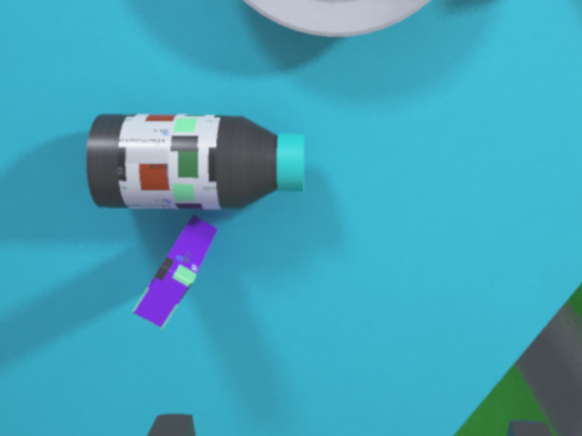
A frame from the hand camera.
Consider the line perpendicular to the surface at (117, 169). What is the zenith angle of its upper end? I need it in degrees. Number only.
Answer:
3
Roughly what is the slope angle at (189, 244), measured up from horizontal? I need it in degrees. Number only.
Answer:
90
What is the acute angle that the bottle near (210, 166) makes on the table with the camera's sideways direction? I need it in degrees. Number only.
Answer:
0
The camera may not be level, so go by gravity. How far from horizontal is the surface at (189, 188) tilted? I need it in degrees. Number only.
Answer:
21
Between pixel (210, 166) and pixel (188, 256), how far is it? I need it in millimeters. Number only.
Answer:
45
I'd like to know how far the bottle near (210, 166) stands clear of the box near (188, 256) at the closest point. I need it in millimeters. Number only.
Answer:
11
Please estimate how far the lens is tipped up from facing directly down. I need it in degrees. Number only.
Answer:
18
